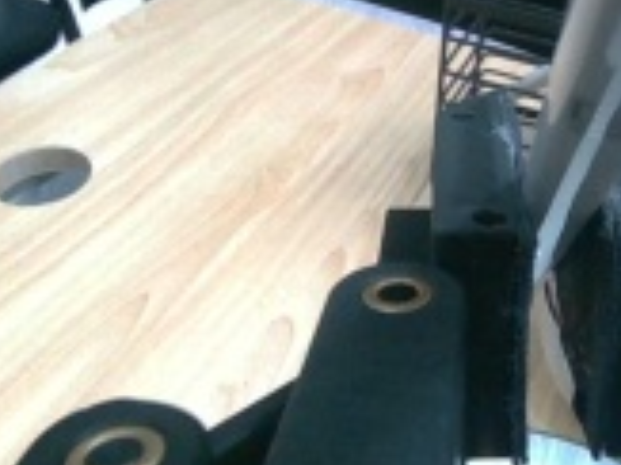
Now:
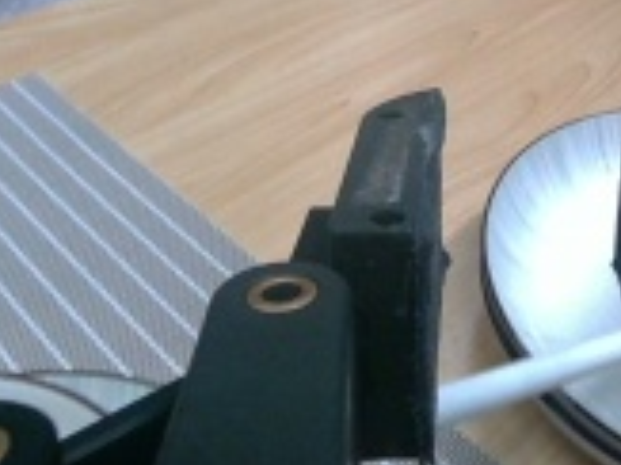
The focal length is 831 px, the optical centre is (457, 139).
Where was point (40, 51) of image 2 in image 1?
out of view
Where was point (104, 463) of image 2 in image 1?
on the gripper
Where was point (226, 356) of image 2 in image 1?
on the gripper
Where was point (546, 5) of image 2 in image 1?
[233, 227]
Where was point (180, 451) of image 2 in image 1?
on the gripper
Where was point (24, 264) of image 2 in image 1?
out of view
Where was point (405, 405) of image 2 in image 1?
on the gripper
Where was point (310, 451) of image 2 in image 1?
on the gripper
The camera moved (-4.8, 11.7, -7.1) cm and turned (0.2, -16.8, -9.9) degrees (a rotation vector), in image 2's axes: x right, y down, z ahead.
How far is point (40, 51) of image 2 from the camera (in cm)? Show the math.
In image 1: out of view, so can't triangulate
Estimated depth ≈ 43.5 cm
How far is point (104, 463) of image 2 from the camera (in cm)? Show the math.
In image 1: it moves with the camera, so can't triangulate
Estimated depth ≈ 6.3 cm
